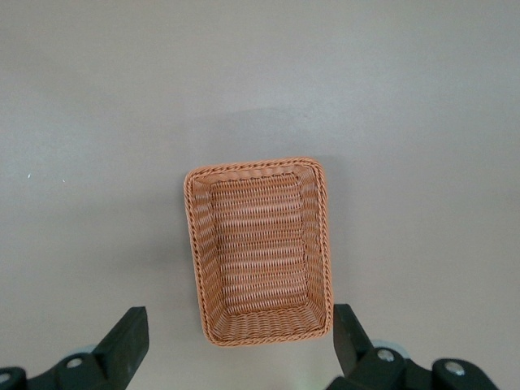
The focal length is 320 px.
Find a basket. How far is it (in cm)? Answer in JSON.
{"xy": [257, 214], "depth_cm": 59.7}
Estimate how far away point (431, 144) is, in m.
0.578
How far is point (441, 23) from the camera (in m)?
0.543
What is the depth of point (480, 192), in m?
0.593
